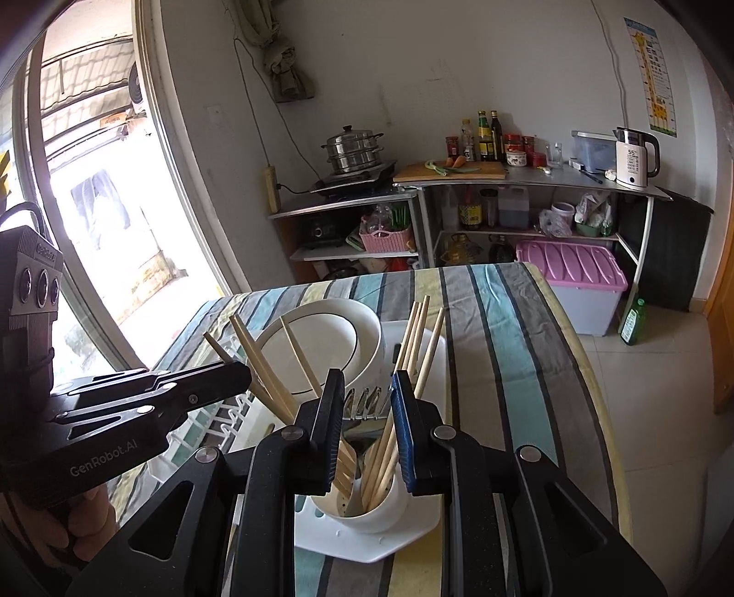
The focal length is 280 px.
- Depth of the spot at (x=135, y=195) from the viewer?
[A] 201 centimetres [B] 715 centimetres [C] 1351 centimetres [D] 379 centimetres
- A
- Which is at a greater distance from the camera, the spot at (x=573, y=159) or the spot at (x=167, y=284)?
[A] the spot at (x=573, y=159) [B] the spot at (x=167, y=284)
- B
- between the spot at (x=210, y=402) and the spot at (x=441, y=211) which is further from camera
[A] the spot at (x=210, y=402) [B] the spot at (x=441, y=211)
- B
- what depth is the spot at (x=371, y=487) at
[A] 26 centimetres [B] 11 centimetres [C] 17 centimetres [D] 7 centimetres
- C
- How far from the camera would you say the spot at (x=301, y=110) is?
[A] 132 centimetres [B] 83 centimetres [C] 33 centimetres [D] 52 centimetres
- A
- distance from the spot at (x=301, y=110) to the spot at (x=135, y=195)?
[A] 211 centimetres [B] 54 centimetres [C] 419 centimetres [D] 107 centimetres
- A
